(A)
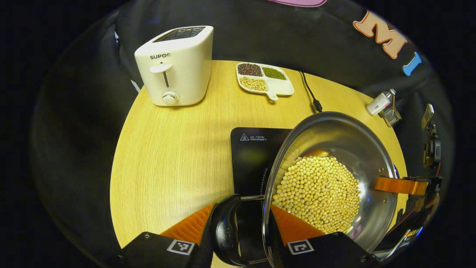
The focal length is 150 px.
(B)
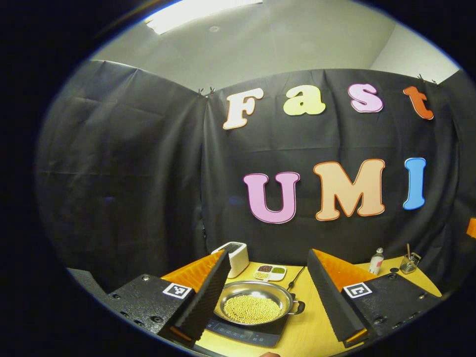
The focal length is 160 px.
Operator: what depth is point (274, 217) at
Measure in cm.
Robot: Approx. 77.7 cm.
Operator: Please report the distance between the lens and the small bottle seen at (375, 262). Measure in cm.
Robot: Approx. 43.5 cm.
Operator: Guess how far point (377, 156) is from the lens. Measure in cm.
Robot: Approx. 49.3 cm.
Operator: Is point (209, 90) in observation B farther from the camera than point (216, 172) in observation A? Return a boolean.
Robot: True
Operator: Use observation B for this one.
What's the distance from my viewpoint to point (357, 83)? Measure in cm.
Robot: Approx. 49.5 cm.
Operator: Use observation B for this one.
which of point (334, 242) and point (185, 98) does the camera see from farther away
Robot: Point (185, 98).
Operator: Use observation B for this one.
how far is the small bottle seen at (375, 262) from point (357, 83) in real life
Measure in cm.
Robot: Approx. 104.4 cm.
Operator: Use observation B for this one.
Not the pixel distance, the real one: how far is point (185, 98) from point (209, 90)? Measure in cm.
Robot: Approx. 22.6 cm.
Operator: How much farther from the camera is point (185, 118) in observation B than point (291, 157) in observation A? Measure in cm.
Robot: 96.9 cm.
